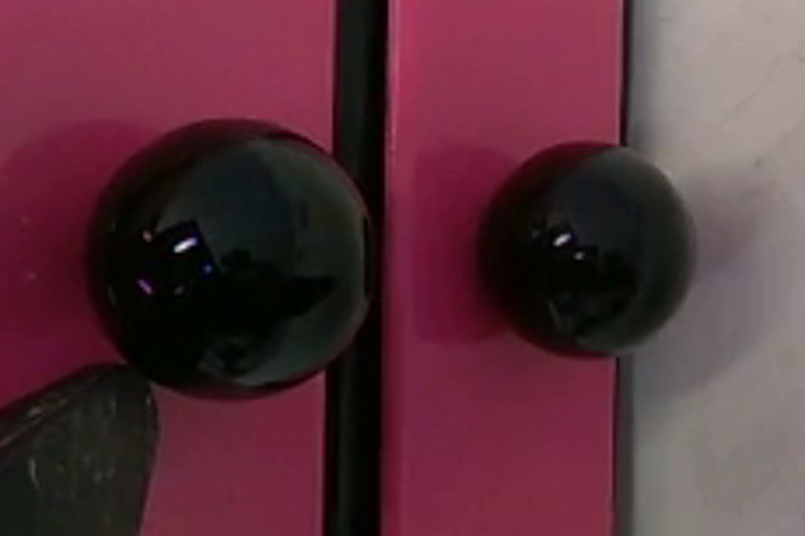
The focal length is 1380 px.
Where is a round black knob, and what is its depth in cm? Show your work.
Location: (229, 229)
Opposite edges: (92, 260), (365, 260)
Size in the image = 365 - 92 = 273 px
Physical size ~ 2.9 cm
Depth = focal length * physical size / size in the image = 1380 * 2.9 / 273 = 14.7 cm
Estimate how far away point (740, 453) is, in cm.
21.9
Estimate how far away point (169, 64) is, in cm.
15.7
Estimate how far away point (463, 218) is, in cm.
19.7
